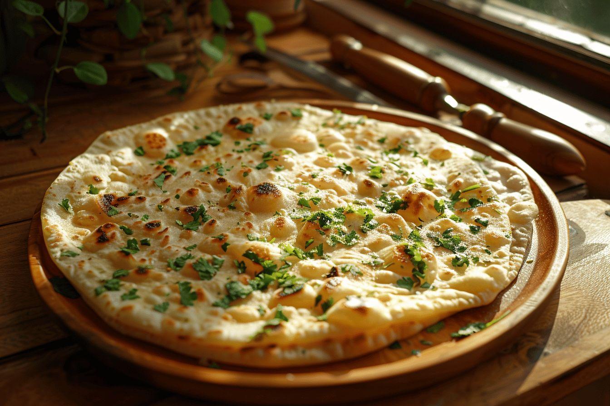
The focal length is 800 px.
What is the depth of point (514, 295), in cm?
41.9
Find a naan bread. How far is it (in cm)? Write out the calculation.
Position in the image: (283, 230)
Endpoints: (45, 230), (528, 234)
Span in the image = √((528 - 45)² + (234 - 230)²) = 483 px
Real span ≈ 27.0 cm
Depth = focal length × real span / span in the image = 800 × 27.0 / 483 = 44.7 cm
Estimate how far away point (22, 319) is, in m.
0.416
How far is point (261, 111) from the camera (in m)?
0.555
